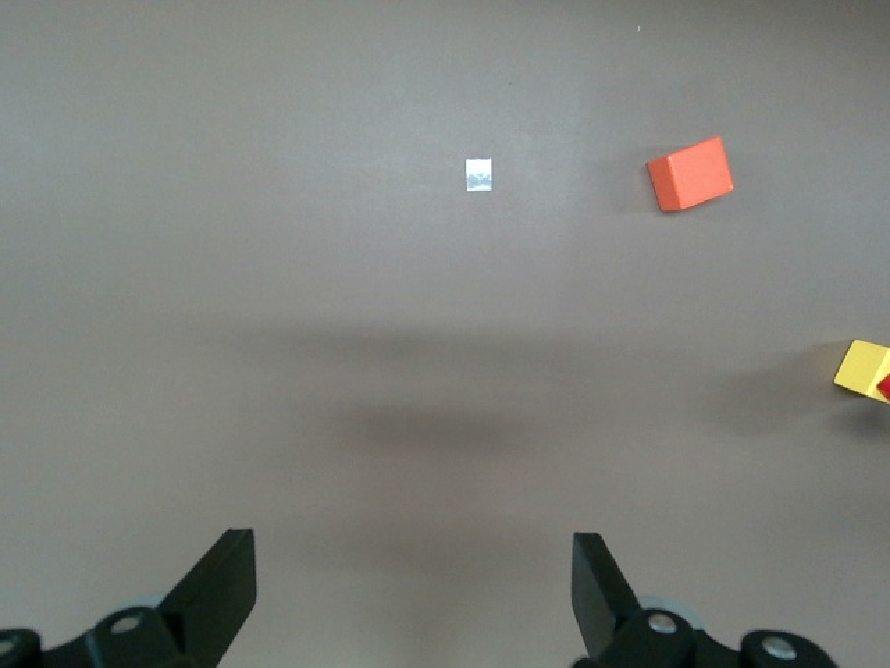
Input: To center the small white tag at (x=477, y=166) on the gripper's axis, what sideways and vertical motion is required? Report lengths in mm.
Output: 37 mm right, then 197 mm up
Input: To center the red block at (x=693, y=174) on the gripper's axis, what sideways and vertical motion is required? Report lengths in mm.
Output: 226 mm right, then 181 mm up
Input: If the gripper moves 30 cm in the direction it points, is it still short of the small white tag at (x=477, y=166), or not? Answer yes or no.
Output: yes
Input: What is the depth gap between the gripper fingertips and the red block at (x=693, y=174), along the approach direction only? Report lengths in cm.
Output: 32.7 cm
